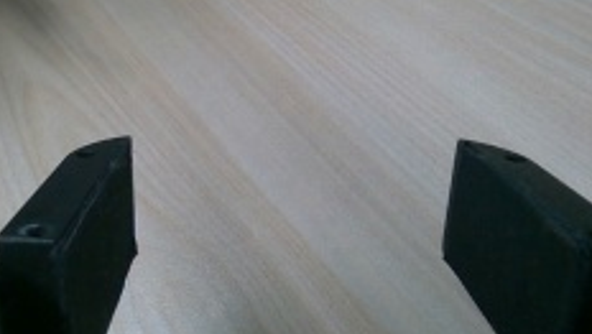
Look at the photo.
Please give distance of pixel (435, 164) from pixel (264, 233). Give it in cm. A rough figure will do.

5 centimetres

Quick one: depth of pixel (435, 164)? Give it in cm. A rough figure will do.

15 centimetres

Compute the depth of pixel (80, 200) in camera coordinates. Give it in cm. A rough figure will do.

7 centimetres

Which would the camera see as farther away: pixel (264, 233) or pixel (302, 93)?

Pixel (302, 93)

Which one is farther, camera-wise: pixel (256, 42) or pixel (567, 159)?

Pixel (256, 42)

